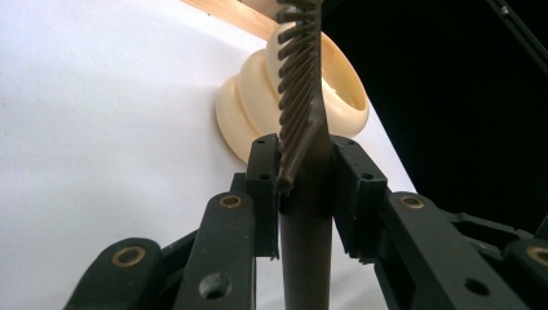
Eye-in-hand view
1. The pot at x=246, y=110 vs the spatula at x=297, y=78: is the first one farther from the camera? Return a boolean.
True
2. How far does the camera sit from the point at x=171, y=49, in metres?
0.248
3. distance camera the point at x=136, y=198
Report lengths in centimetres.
16.8
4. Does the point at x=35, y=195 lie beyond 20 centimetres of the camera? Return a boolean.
False
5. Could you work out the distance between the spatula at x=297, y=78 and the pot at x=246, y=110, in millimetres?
131
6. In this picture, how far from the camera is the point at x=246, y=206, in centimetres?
7.2
